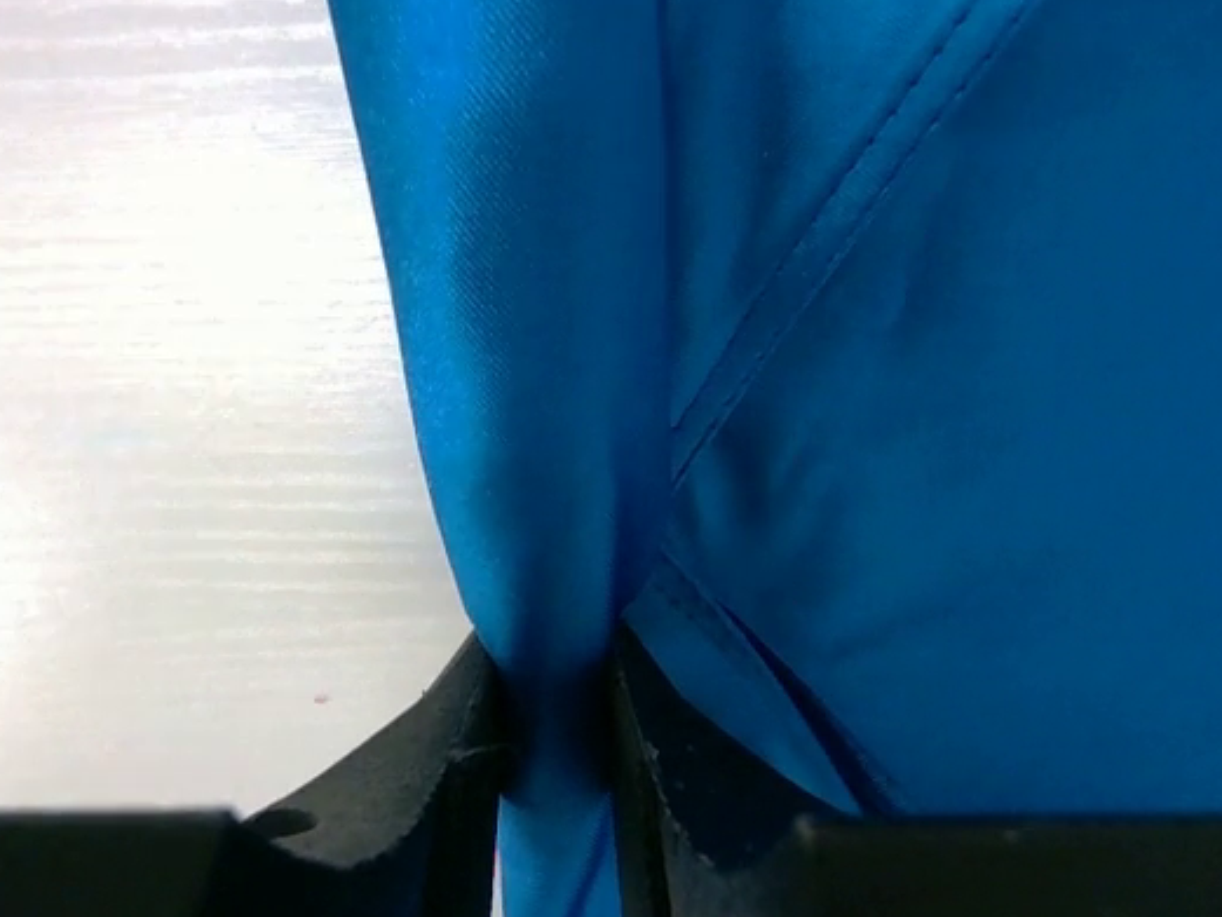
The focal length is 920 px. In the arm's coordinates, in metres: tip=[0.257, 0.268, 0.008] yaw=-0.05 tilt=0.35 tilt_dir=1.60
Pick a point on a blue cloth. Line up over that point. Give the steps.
Blue cloth: at (857, 275)
Going straight down, the gripper lands at: (551, 622)
Error right in the picture ≈ 0.040 m
Error up in the picture ≈ 0.059 m
Picture right, in the arm's axes = (cos(yaw), sin(yaw)) = (cos(-0.05), sin(-0.05)) = (0.999, -0.050)
Picture up, in the arm's axes = (-sin(yaw), cos(yaw)) = (0.050, 0.999)
Move = error right × picture right + error up × picture up = 0.040 × (0.999, -0.050) + 0.059 × (0.050, 0.999) = (0.043, 0.057) m
Goal = tip + move = (0.257, 0.268) + (0.043, 0.057) = (0.300, 0.325) m
Distance to move = √(0.043² + 0.057²) = 0.071 m
Lined up to begin with (within 0.02 m)? 0.071 ≥ 0.02, so no
